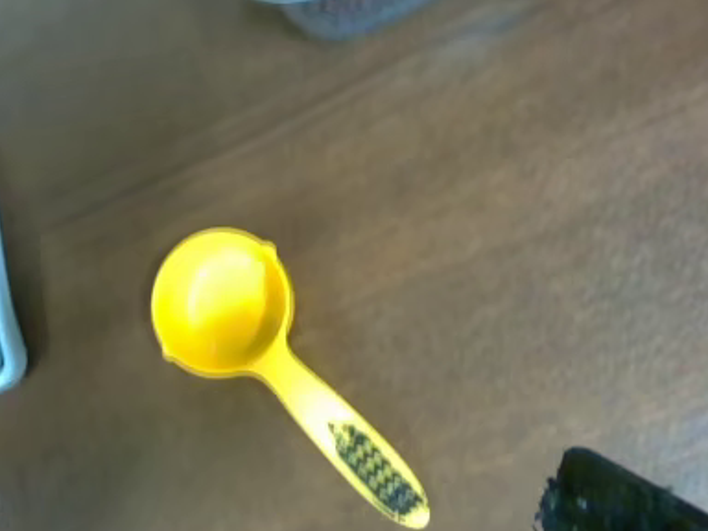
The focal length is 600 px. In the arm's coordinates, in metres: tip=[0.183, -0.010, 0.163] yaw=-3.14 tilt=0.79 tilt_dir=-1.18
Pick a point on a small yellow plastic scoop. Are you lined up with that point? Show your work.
Small yellow plastic scoop: pixel (222, 306)
Going straight down, the gripper lands at: (421, 449)
Error right in the image ≈ -0.087 m
Error up in the image ≈ 0.063 m
Image right, in the arm's axes = (cos(yaw), sin(yaw)) = (cos(-3.14), sin(-3.14)) = (-1.000, -0.002)
Image up, in the arm's axes = (-sin(yaw), cos(yaw)) = (0.002, -1.000)
Move = error right × image right + error up × image up = -0.087 × (-1.000, -0.002) + 0.063 × (0.002, -1.000) = (0.087, -0.063) m
Goal = tip + move = (0.183, -0.010) + (0.087, -0.063) = (0.270, -0.073) m
Distance to move = √(0.087² + (-0.063)²) = 0.107 m
Lined up (within 0.02 m)? 0.107 ≥ 0.02, so no
